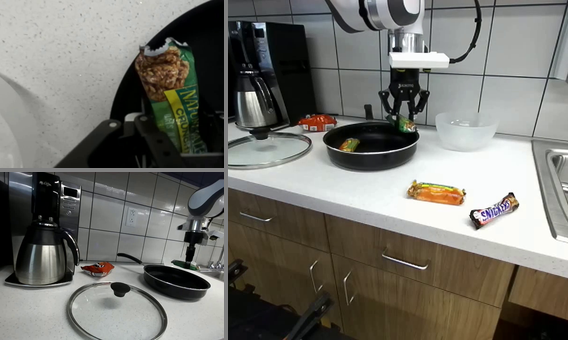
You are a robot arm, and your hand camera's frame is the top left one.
In this image, which is closer: the green granola bar at pixel (175, 94) or the point at (16, 108)?

green granola bar at pixel (175, 94)

What's the distance to the point at (114, 46) from the camera position? Answer in inches. Digits only.

9.7

Find the depth of the point at (11, 2). Answer in inches. Digits only.

9.5

How far do you reckon the green granola bar at pixel (175, 94) is from the point at (11, 2)? Answer in inches. Digits only.

8.1

